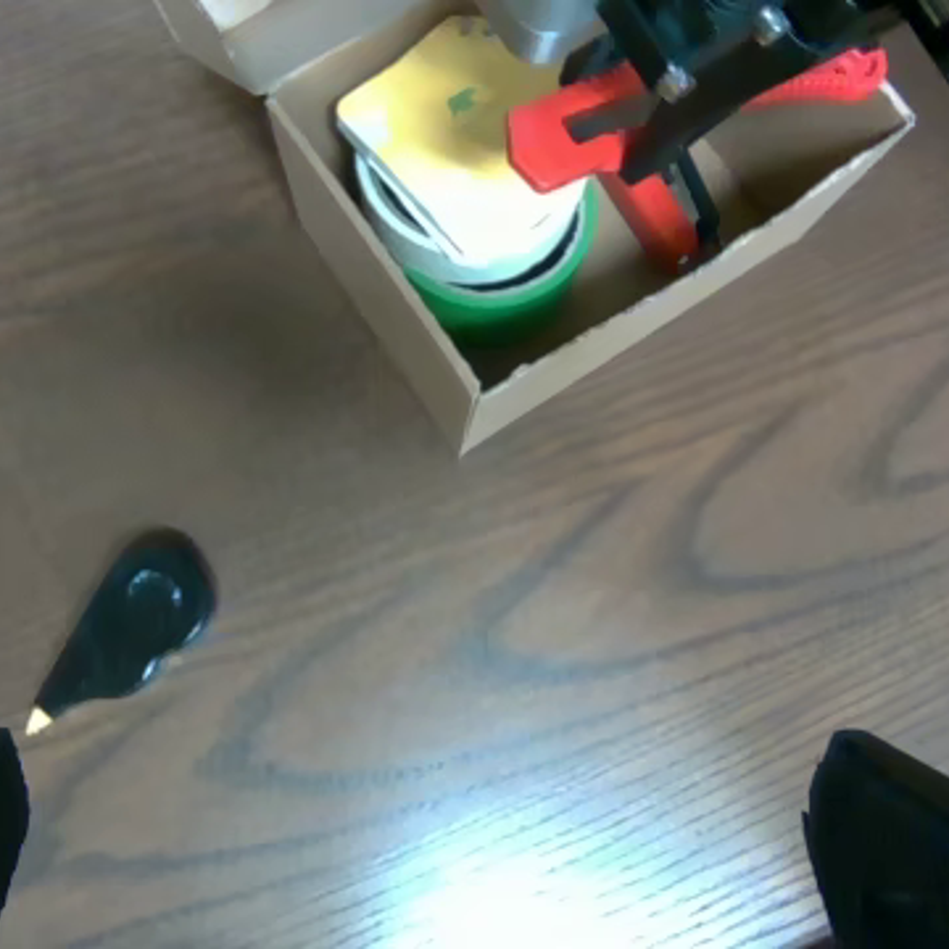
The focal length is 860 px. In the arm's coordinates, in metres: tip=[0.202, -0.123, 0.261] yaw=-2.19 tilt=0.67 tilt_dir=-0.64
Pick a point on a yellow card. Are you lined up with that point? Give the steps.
Yellow card: pixel (444, 119)
Where the gripper would land, going straight down: (397, 691)
Error right in the image ≈ 0.014 m
Error up in the image ≈ 0.203 m
Image right, in the arm's axes = (cos(yaw), sin(yaw)) = (cos(-2.19), sin(-2.19)) = (-0.580, -0.814)
Image up, in the arm's axes = (-sin(yaw), cos(yaw)) = (0.814, -0.580)
Move = error right × image right + error up × image up = 0.014 × (-0.580, -0.814) + 0.203 × (0.814, -0.580) = (0.157, -0.129) m
Goal = tip + move = (0.202, -0.123) + (0.157, -0.129) = (0.359, -0.252) m
Distance to move = √(0.157² + (-0.129)²) = 0.203 m
Lined up (within 0.02 m)? 0.203 ≥ 0.02, so no
